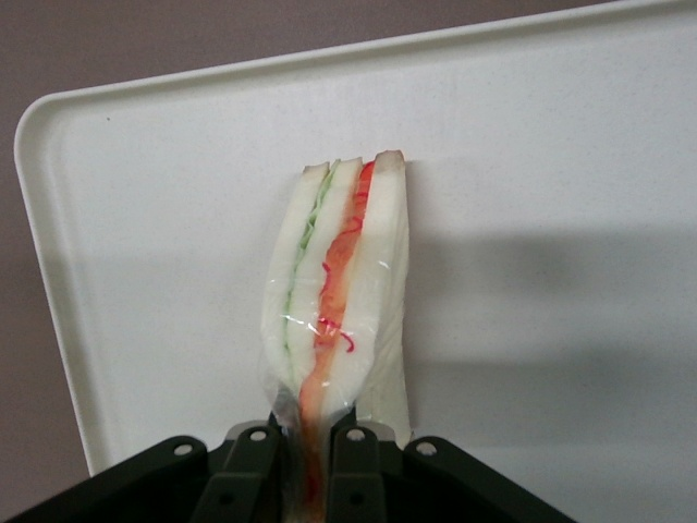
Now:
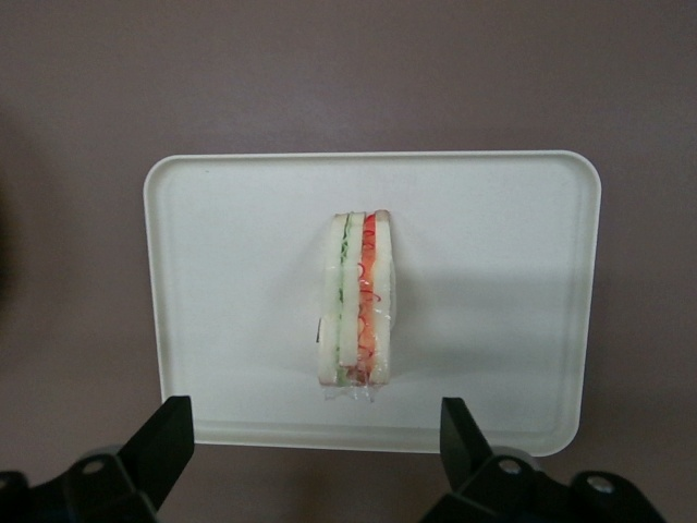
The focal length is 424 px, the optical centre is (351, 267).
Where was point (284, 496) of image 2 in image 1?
out of view
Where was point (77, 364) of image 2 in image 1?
out of view
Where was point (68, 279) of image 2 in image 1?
out of view
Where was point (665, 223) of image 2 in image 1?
out of view
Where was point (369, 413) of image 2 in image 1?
hidden
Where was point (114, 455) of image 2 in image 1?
on the gripper
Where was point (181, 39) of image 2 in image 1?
out of view
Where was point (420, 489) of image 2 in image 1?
out of view
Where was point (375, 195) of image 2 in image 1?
[381, 128]
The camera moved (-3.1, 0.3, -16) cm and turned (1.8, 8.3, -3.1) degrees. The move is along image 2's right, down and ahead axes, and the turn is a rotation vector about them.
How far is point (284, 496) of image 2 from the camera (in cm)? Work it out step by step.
Match in image 1: out of view, so can't triangulate
Estimated depth: about 41.4 cm
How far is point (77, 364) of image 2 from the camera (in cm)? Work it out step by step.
Match in image 1: out of view, so can't triangulate
Estimated depth: about 40.8 cm
